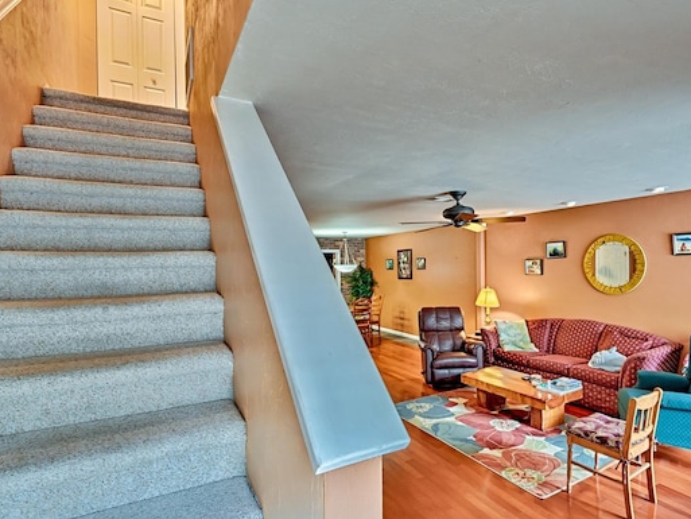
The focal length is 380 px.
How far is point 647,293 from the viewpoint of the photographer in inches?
164

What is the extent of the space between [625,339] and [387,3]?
4681 millimetres

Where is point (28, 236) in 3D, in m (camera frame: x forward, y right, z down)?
(1.68, -1.31, -0.09)

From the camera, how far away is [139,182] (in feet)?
7.15

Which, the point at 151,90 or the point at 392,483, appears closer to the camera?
the point at 392,483

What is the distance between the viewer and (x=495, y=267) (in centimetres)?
615

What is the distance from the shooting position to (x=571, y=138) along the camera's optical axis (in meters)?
2.08

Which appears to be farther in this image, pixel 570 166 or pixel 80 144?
pixel 570 166

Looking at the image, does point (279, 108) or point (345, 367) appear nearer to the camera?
point (345, 367)

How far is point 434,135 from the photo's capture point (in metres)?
2.09

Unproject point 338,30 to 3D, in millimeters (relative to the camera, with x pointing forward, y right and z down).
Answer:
(1144, -15, -677)

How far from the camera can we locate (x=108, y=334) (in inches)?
54.9

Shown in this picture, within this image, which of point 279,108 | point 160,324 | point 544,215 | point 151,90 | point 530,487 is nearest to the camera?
point 160,324

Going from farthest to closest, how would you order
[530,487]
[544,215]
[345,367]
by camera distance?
[544,215], [530,487], [345,367]

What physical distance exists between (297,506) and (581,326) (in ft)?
16.6

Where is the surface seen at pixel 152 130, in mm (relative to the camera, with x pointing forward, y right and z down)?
(2593, -1245, -842)

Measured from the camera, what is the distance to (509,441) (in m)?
3.34

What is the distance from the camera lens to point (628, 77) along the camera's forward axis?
1.38 meters

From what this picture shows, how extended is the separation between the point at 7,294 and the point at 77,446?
802 mm

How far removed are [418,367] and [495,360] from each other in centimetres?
133

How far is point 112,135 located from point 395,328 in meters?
7.51

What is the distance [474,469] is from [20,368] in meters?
2.94

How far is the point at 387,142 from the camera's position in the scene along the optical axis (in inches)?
87.0
